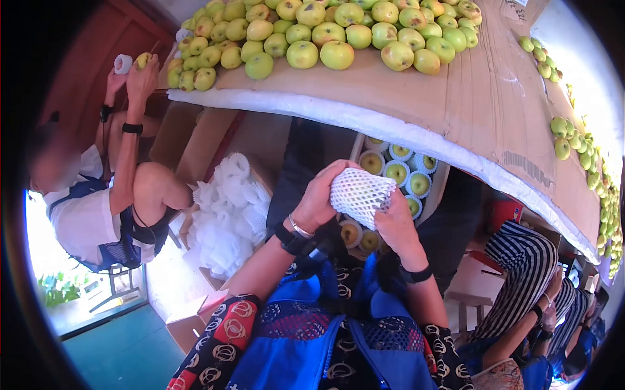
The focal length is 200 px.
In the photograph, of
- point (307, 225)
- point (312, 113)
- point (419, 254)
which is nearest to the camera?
point (419, 254)

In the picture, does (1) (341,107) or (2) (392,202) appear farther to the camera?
(1) (341,107)

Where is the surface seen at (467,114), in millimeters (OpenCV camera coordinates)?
(287, -184, 318)

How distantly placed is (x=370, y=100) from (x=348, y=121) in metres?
0.061

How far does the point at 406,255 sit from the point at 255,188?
0.421m

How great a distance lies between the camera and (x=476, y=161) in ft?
1.060

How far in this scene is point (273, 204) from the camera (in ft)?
1.676

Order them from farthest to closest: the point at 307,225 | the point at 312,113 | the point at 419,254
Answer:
the point at 312,113 → the point at 307,225 → the point at 419,254

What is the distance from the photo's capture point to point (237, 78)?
1.232 ft

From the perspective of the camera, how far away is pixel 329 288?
320 mm

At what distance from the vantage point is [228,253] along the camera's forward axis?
0.504 m

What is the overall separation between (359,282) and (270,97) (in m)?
0.407

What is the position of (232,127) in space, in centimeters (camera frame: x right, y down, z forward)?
(-45.9, -34.4, 80.0)

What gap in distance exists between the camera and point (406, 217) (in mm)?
281

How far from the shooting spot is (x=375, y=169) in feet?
1.924

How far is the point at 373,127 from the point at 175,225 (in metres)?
1.127

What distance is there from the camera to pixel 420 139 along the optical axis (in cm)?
34.2

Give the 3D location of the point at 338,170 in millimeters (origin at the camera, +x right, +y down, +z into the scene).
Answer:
(11, -50, 316)

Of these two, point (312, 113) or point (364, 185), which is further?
point (312, 113)

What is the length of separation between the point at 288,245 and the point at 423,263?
0.217 meters

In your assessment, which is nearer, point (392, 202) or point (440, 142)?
point (392, 202)

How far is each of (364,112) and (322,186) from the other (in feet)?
0.551

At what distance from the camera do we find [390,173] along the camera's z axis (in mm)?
593
